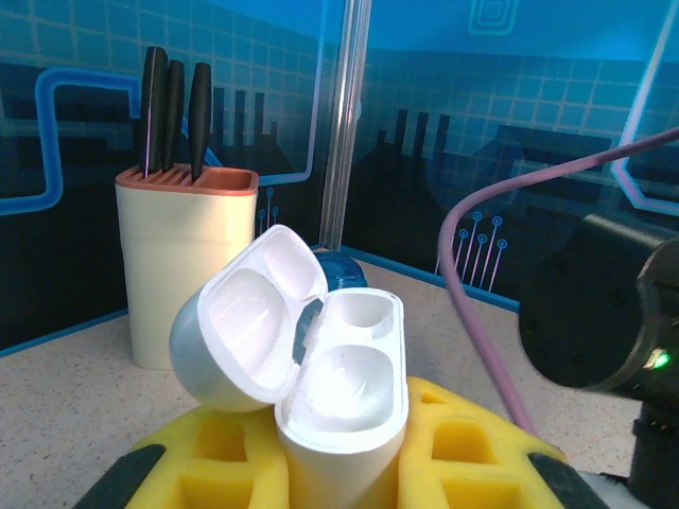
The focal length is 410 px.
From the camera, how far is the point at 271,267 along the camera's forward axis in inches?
3.59

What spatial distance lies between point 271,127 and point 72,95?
12.82 inches

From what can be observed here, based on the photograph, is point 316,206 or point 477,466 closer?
point 477,466

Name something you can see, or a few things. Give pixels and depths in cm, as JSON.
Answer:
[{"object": "charging case", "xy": [345, 387], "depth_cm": 7.6}]

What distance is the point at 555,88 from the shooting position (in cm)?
65.8

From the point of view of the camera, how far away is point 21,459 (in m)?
0.321

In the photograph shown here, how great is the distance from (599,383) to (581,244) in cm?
5.4

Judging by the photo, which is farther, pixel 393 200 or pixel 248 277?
pixel 393 200

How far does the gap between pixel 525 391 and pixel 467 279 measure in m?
0.337

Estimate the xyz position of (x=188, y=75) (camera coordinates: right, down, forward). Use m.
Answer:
(-0.209, -0.246, 0.567)

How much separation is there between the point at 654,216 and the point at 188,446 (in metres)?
0.754

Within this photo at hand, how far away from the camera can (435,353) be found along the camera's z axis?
54.1 centimetres

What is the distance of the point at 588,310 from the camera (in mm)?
155

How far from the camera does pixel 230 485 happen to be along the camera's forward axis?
0.060 meters

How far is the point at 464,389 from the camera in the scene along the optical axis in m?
0.475

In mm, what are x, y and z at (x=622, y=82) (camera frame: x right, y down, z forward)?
(423, -257, 610)

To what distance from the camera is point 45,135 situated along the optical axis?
17.50 inches

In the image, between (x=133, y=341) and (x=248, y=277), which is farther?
(x=133, y=341)
